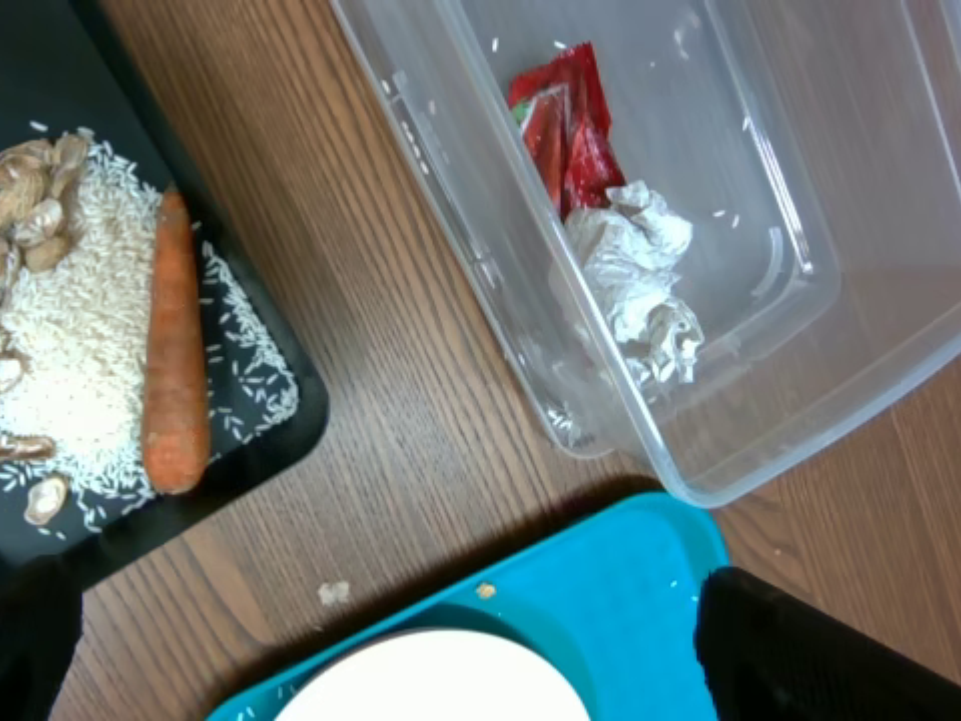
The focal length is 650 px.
Tell me how wide the carrot is. -> Looks like 2.1 centimetres.
The red wrapper at (555,91) to the carrot at (177,423), how far? -> About 21.9 centimetres apart.
Guess the length of the carrot. -> That's around 12.4 centimetres.
